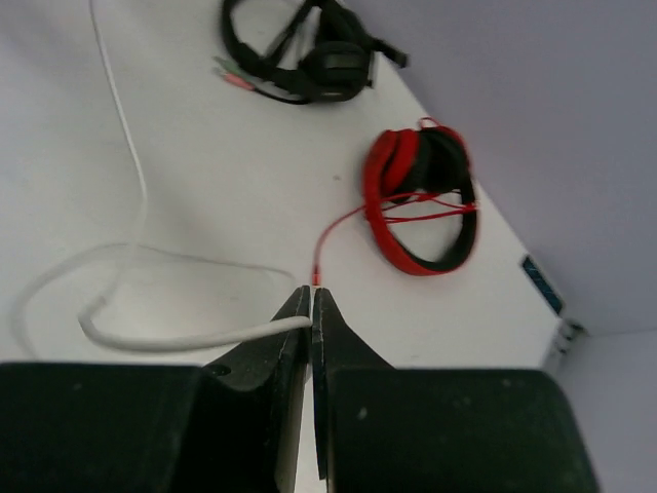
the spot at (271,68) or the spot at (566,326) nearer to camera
the spot at (271,68)
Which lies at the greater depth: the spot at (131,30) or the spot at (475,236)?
the spot at (475,236)
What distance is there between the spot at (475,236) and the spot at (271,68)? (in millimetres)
324 mm
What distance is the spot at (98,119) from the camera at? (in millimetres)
379 mm
